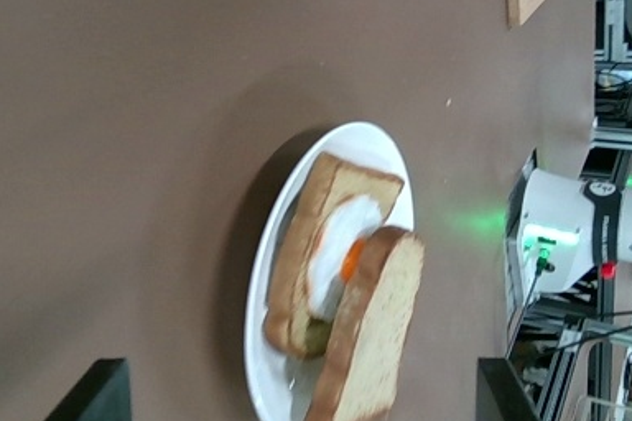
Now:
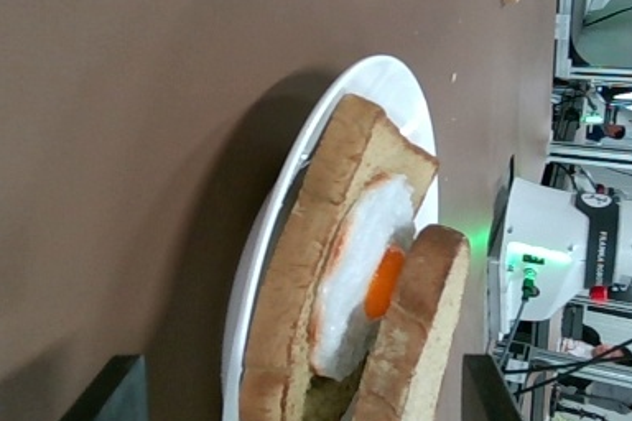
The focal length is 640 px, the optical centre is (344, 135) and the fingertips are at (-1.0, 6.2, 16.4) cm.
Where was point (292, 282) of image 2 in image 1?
[291, 261]
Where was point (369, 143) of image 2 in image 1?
[335, 181]
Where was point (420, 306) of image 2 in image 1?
[369, 276]
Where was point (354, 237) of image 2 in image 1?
[329, 235]
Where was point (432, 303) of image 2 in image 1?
[376, 274]
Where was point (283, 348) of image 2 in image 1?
[287, 299]
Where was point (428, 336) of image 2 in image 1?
[374, 293]
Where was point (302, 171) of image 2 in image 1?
[299, 196]
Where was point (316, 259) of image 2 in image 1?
[305, 248]
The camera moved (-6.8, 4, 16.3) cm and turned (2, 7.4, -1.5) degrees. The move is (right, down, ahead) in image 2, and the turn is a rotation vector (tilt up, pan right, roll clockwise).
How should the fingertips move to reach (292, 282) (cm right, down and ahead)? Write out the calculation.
In image 1: (291, 261)
Lens distortion: small
Without the rotation = (291, 261) rotated by (-2, -7.4, 1.5) degrees = (202, 285)
Disparity in x = 202 - 292 = -90 px
Pixels from centre = 202 - 344 = -142 px
Depth = (focal length * move right - pixels from centre * move ahead) / disparity = (640 * (-6.8) - (-142) * 16.3) / (-90) = (-4352 - (-2314.6)) / (-90) = -2037.4 / (-90) = 22.6 cm
Right of the camera = (x - centre x) * depth / focal length = (292 - 344) * 22.6 / 640 = -1.8 cm
Down from the camera = (y - centre y) * depth / focal length = (282 - 135) * 22.6 / 640 = 5.2 cm
From the fingertips = (right, down, depth) - fingertips = (-1.8, 5.2, 22.6) - (-1.0, 6.2, 16.4) = (-0.8, -1.0, 6.2) cm
Between the fingers? no
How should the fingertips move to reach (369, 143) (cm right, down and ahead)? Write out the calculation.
In image 1: (335, 181)
Lens distortion: small
Without the rotation = (335, 181) rotated by (-2, -7.4, 1.5) degrees = (250, 203)
Disparity in x = 250 - 369 = -119 px
Pixels from centre = 250 - 344 = -94 px
Depth = (focal length * move right - pixels from centre * move ahead) / disparity = (640 * (-6.8) - (-94) * 16.3) / (-119) = (-4352 - (-1532.2)) / (-119) = -2819.8 / (-119) = 23.7 cm
Right of the camera = (x - centre x) * depth / focal length = (369 - 344) * 23.7 / 640 = 0.9 cm
Down from the camera = (y - centre y) * depth / focal length = (143 - 135) * 23.7 / 640 = 0.3 cm
From the fingertips = (right, down, depth) - fingertips = (0.9, 0.3, 23.7) - (-1.0, 6.2, 16.4) = (1.9, -5.9, 7.3) cm
Between the fingers? no
